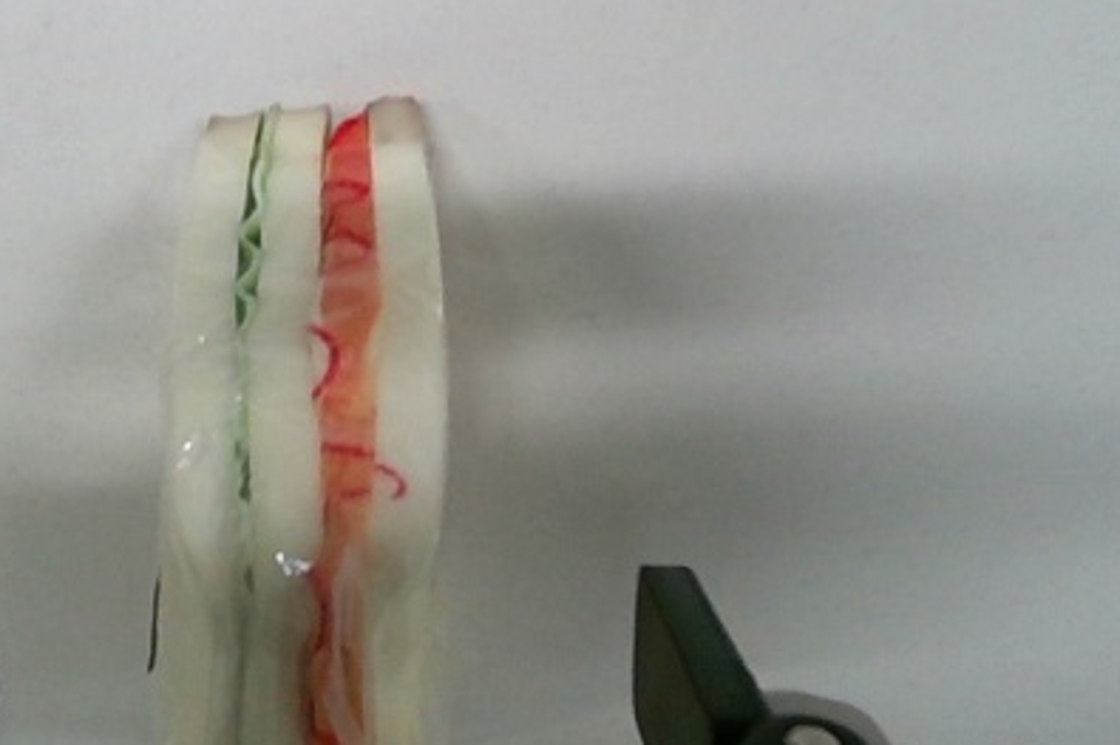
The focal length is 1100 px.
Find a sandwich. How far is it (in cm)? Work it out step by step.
Position in the image: (310, 497)
Endpoints: (162, 495), (443, 499)
Apparent size = sqrt((443 - 162)^2 + (499 - 495)^2) = 281 px
True size: about 4.4 cm
Depth = focal length * true size / apparent size = 1100 * 4.4 / 281 = 17.2 cm
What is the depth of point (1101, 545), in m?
0.261
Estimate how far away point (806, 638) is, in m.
0.262
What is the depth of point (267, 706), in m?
0.167
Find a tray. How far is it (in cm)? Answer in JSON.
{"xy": [854, 106], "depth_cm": 24.2}
